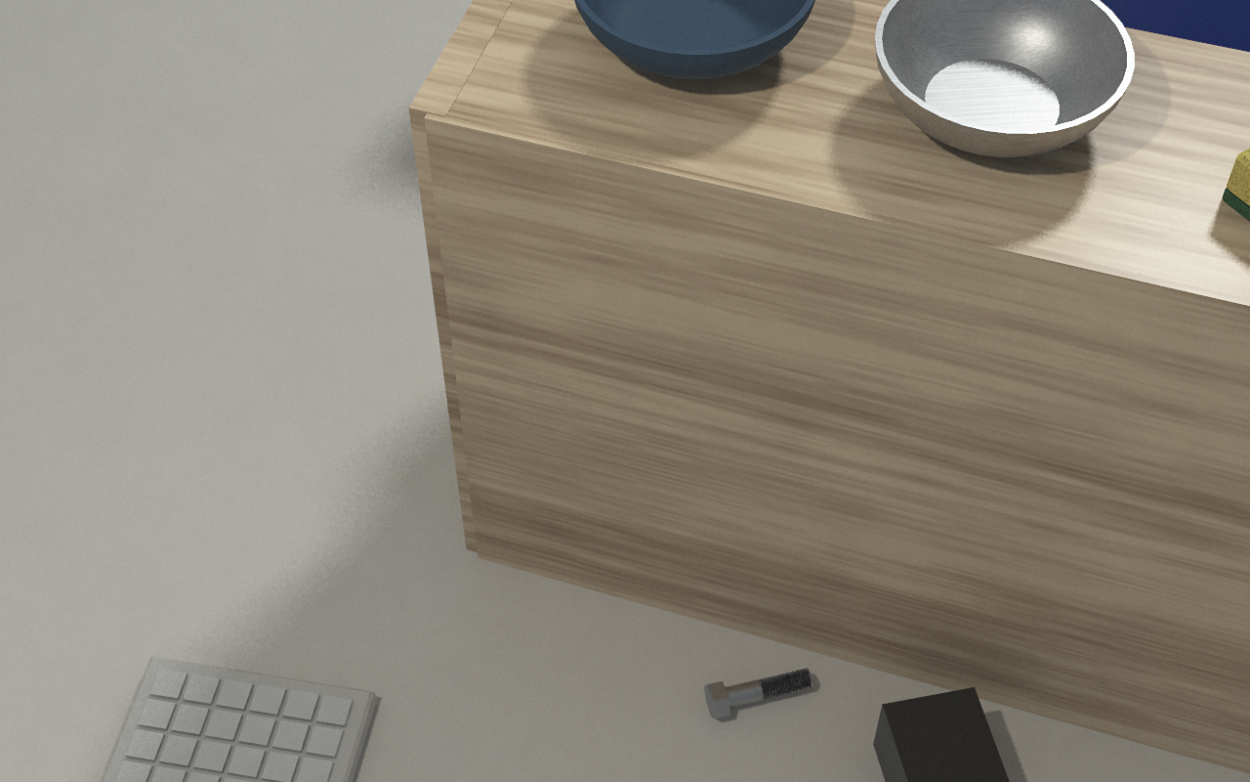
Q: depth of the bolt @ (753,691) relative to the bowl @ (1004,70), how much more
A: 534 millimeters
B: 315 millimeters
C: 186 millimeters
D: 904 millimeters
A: C: 186 millimeters
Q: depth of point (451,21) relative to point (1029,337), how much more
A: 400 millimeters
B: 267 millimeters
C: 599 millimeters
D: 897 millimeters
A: C: 599 millimeters
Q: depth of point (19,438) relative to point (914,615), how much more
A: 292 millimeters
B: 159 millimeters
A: B: 159 millimeters
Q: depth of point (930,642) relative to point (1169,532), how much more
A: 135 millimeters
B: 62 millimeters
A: A: 135 millimeters
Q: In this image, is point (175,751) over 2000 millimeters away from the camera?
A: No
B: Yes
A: A: No
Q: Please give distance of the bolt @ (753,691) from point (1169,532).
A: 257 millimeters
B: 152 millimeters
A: A: 257 millimeters
